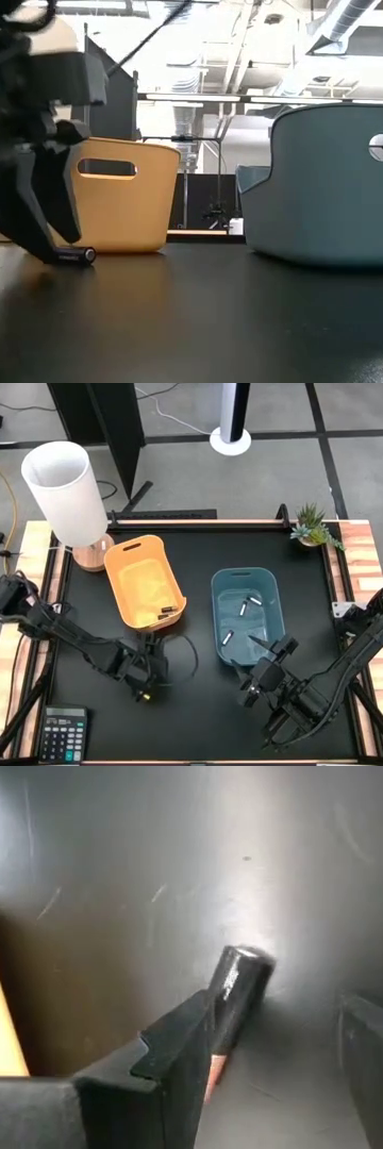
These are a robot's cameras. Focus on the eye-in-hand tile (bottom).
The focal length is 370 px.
With the gripper as reference, the dark battery located at (x=238, y=986) sits to the left.
The gripper's vertical error to the dark battery located at (x=238, y=986), expressed in its own frame, is 0.3 centimeters up.
The distance from the camera to the dark battery located at (x=238, y=986) is 11.9 centimeters.
